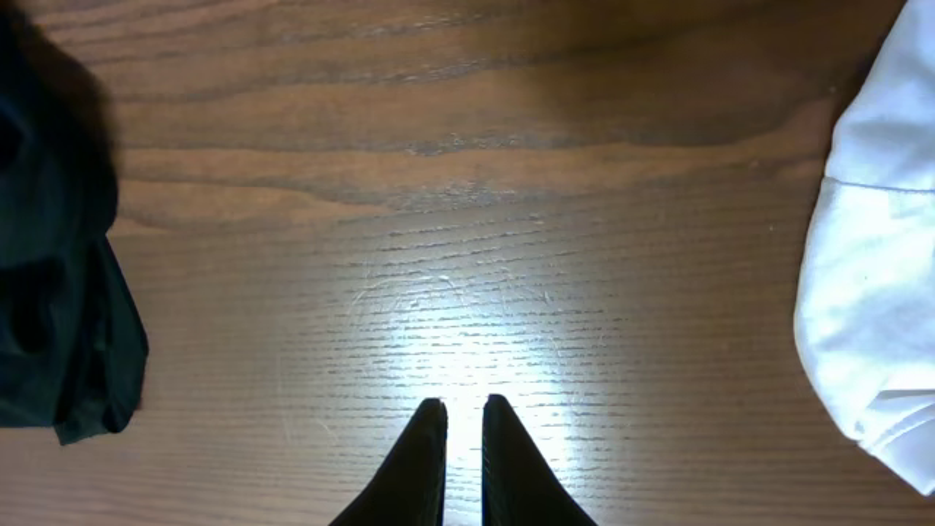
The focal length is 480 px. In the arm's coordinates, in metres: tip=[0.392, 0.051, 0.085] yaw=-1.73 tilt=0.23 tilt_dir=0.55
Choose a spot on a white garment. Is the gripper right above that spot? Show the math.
White garment: pixel (865, 309)
Where the gripper would land: (500, 288)
Gap right in the picture ~ 0.121 m
Gap up in the picture ~ 0.004 m
Picture right, in the arm's axes = (cos(yaw), sin(yaw)) = (cos(-1.73), sin(-1.73)) = (-0.159, -0.987)
Picture up, in the arm's axes = (-sin(yaw), cos(yaw)) = (0.987, -0.159)
Move = gap right * picture right + gap up * picture up = 0.121 * (-0.159, -0.987) + 0.004 * (0.987, -0.159) = (-0.015, -0.120) m
New position = tip + move = (0.392, 0.051) + (-0.015, -0.120) = (0.377, -0.069) m
Distance to move = sqrt((-0.015)**2 + (-0.120)**2) = 0.121 m
Lined up (within 0.02 m)? 0.121 >= 0.02, so no
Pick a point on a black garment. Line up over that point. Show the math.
Black garment: pixel (73, 336)
Where the gripper would land: (500, 288)
Gap right in the picture ~ -0.199 m
Gap up in the picture ~ -0.034 m
Picture right, in the arm's axes = (cos(yaw), sin(yaw)) = (cos(-1.73), sin(-1.73)) = (-0.159, -0.987)
Picture up, in the arm's axes = (-sin(yaw), cos(yaw)) = (0.987, -0.159)
Move = gap right * picture right + gap up * picture up = -0.199 * (-0.159, -0.987) + (-0.034) * (0.987, -0.159) = (-0.002, 0.202) m
New position = tip + move = (0.392, 0.051) + (-0.002, 0.202) = (0.390, 0.253) m
Distance to move = sqrt((-0.002)**2 + 0.202**2) = 0.202 m
Lined up to begin with (within 0.02 m)? 0.202 >= 0.02, so no
